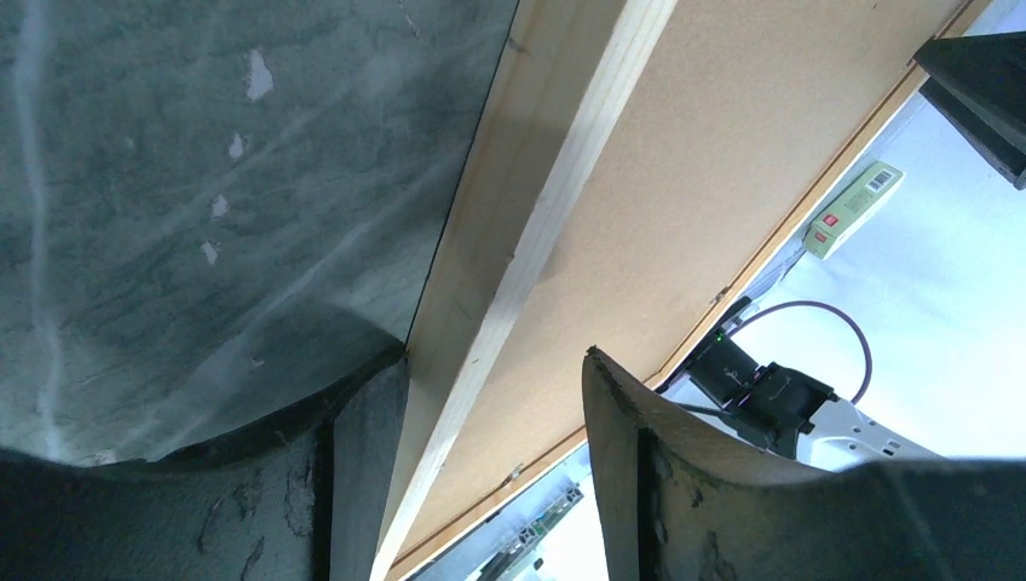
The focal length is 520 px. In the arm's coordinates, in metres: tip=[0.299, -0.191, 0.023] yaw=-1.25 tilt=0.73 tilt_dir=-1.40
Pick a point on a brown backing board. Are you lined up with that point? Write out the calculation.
Brown backing board: at (767, 78)
Spot straight below the gripper: (458, 321)
Gap right in the image ~ 0.121 m
Gap up in the image ~ 0.034 m
Image right, in the arm's axes = (cos(yaw), sin(yaw)) = (cos(-1.25), sin(-1.25)) = (0.315, -0.949)
Image up, in the arm's axes = (-sin(yaw), cos(yaw)) = (0.949, 0.315)
Move = gap right * image right + gap up * image up = 0.121 * (0.315, -0.949) + 0.034 * (0.949, 0.315) = (0.070, -0.104) m
Goal = tip + move = (0.299, -0.191) + (0.070, -0.104) = (0.369, -0.295) m
Length of the move = sqrt(0.070**2 + (-0.104)**2) = 0.125 m
Lined up (within 0.02 m)? 0.125 >= 0.02, so no
